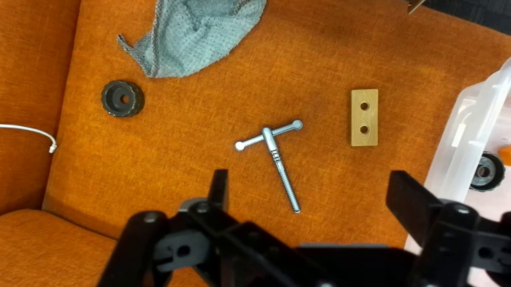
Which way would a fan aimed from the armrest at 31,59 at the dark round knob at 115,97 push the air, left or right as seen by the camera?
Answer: right
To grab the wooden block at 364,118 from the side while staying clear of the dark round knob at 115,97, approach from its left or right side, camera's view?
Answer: right
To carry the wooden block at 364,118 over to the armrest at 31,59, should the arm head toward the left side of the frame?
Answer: yes
